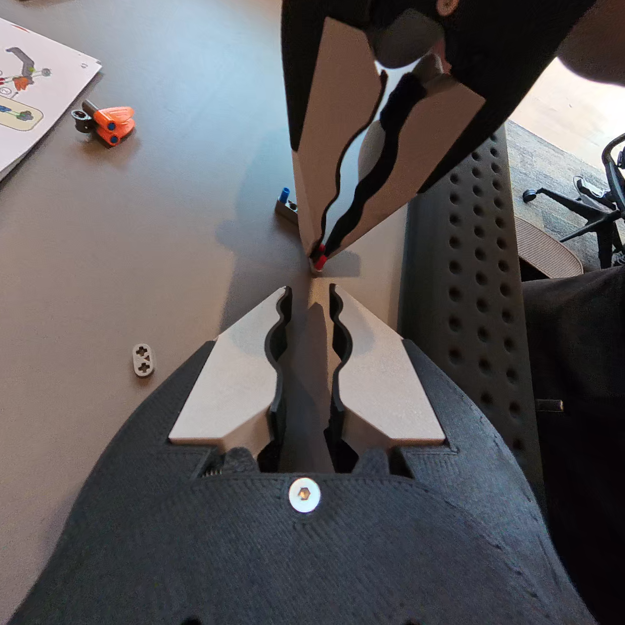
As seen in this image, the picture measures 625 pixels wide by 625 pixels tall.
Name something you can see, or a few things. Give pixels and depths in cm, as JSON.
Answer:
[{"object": "small grey two-hole link", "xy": [144, 360], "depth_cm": 12.5}, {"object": "small grey beam", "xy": [286, 207], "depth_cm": 17.3}, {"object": "instruction sheet", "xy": [34, 101], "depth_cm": 14.7}, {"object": "dark perforated panel", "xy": [473, 270], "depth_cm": 19.1}]

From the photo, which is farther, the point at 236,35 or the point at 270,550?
the point at 236,35

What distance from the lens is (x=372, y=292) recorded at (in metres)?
0.18

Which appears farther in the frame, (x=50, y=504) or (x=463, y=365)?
(x=463, y=365)

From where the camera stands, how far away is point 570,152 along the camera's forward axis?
1980 mm

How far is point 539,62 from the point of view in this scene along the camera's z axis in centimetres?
9.0

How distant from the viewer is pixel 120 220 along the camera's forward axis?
0.473 ft

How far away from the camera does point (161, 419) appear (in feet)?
0.22

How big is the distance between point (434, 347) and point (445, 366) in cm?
1.3

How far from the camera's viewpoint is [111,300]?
131mm

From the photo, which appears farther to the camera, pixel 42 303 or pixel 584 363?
pixel 584 363

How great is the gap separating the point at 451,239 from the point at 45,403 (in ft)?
0.83

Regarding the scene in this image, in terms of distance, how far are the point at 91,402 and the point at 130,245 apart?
8.0 centimetres

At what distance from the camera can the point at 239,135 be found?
0.616ft

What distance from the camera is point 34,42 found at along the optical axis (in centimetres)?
15.8

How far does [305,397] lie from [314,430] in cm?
1.8

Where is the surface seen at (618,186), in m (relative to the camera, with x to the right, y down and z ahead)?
(1.460, -0.600, 1.250)

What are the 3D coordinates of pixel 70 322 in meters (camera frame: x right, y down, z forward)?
(-0.113, 0.004, 0.123)
